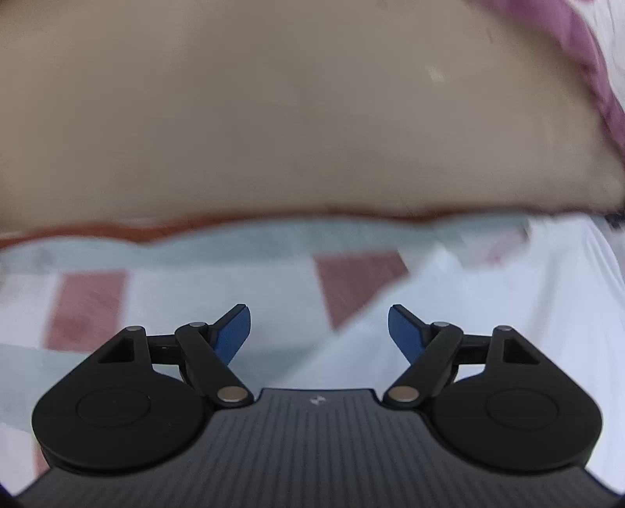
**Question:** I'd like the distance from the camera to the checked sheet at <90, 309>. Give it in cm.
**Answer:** Approximately 15.4cm.

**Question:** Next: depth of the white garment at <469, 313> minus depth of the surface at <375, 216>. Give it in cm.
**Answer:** Approximately -7.6cm.

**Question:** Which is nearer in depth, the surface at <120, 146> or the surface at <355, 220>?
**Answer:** The surface at <120, 146>.

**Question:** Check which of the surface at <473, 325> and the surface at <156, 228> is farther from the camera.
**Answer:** The surface at <156, 228>.

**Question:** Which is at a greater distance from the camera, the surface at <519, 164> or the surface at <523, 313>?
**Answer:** The surface at <519, 164>.

